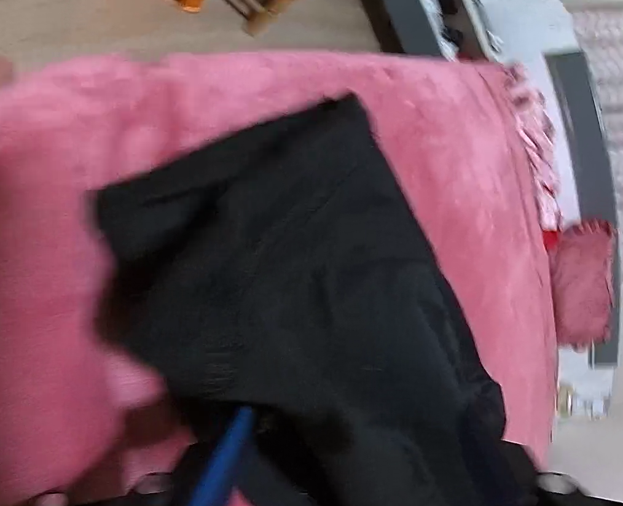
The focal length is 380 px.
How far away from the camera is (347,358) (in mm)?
146

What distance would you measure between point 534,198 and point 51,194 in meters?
1.56

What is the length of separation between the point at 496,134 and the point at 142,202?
0.85 meters

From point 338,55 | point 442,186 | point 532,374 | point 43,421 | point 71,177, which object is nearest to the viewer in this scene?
point 43,421

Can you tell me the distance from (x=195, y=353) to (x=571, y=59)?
194.3 centimetres

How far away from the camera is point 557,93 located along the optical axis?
4.592 ft

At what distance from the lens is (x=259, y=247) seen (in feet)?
0.47

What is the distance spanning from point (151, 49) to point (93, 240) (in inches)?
27.97

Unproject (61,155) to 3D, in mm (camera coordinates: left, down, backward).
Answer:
(88, -38, -110)

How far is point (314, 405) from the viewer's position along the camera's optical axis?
136mm

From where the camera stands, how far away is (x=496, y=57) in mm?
1334

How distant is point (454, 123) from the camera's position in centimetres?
50.8

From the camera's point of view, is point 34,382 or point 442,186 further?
point 442,186

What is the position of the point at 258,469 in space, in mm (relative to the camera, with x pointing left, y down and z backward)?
(26, 94, -147)

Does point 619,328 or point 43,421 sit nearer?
point 43,421

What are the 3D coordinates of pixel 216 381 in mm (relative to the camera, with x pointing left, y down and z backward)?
(35, 44, -126)

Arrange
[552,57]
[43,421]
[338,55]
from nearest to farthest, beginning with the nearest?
1. [43,421]
2. [338,55]
3. [552,57]

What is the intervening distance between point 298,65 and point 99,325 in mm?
216

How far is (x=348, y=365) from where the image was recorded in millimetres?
146

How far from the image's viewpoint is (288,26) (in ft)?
3.26

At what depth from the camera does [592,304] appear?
5.210 ft

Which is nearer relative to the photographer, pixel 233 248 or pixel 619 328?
pixel 233 248

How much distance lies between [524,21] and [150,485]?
197.6 cm
